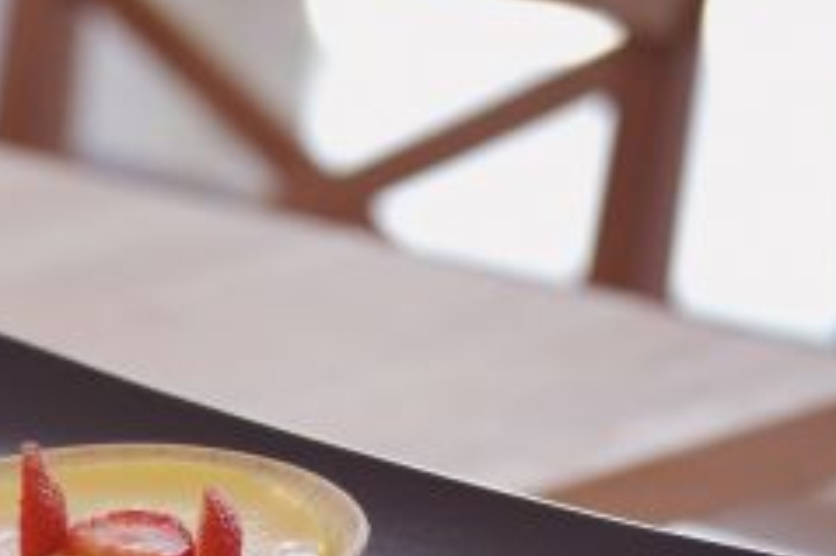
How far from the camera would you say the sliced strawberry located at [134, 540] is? about 42.5 inches
